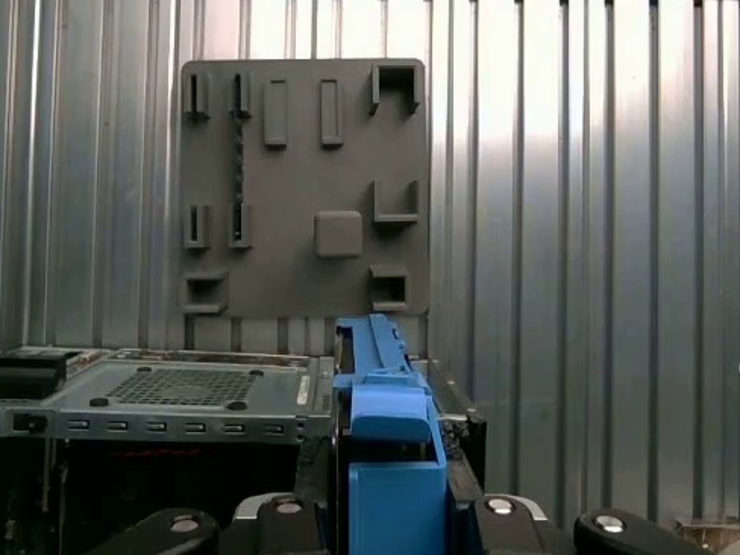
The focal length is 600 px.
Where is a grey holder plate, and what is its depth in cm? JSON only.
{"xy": [305, 155], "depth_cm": 50.4}
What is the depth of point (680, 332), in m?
0.512
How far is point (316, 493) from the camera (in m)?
0.125
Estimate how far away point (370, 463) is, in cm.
12.9
